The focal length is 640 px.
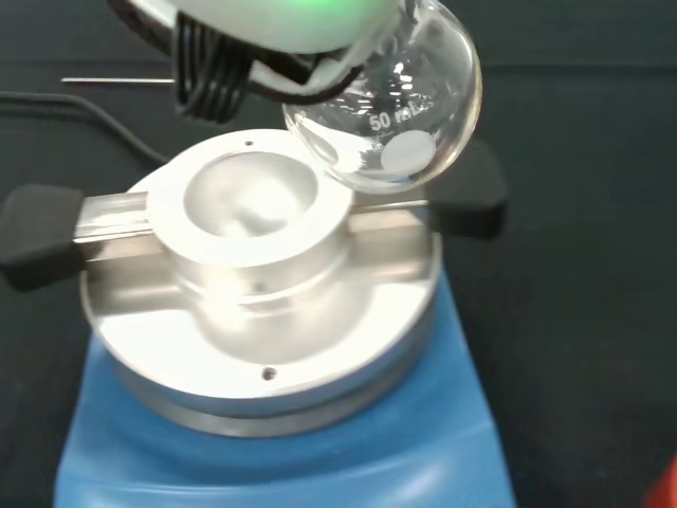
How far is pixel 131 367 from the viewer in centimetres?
22.8

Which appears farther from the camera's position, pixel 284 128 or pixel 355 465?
pixel 284 128

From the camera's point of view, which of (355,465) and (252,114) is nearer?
(355,465)

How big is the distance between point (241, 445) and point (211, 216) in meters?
0.09

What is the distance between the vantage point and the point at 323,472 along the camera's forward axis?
9.12 inches

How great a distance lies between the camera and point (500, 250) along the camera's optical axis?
37.9cm

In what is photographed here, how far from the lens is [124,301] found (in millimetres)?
246

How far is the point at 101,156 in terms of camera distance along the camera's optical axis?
0.45 metres

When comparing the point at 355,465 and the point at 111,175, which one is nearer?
the point at 355,465

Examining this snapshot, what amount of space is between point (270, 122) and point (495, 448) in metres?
0.31

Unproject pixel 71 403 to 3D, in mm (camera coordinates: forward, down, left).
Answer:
(320, 73, 133)

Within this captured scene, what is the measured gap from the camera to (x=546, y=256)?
0.38 m

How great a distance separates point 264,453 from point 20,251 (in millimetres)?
114

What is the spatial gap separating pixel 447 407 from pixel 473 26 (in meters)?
0.40

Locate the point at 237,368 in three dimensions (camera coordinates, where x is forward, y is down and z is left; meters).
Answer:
(0.227, 0.040, 0.036)

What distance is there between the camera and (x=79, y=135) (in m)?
0.46

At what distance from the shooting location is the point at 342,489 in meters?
0.23

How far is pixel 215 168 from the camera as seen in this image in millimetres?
263

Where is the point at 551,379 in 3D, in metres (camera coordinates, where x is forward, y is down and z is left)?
(0.321, 0.062, -0.104)

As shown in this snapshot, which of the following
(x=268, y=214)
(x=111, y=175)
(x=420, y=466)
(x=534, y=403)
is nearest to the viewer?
(x=420, y=466)

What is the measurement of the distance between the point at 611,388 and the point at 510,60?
293 millimetres

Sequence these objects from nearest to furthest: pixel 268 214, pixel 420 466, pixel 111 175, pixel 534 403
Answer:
pixel 420 466
pixel 268 214
pixel 534 403
pixel 111 175

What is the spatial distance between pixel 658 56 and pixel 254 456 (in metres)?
0.45
